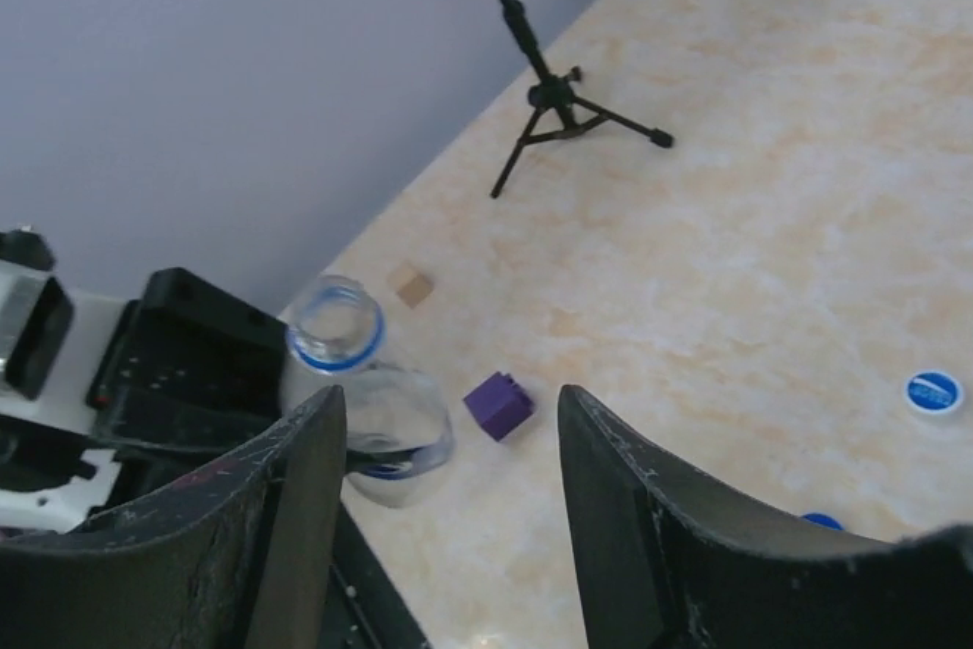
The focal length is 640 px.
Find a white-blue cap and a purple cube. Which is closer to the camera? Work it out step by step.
White-blue cap: at (934, 388), depth ≈ 36.6 cm
Purple cube: at (502, 405), depth ≈ 48.7 cm
Depths: 36.6 < 48.7
Answer: white-blue cap
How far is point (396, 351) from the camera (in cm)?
62.5
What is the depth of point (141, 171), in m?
0.657
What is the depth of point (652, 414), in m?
0.458
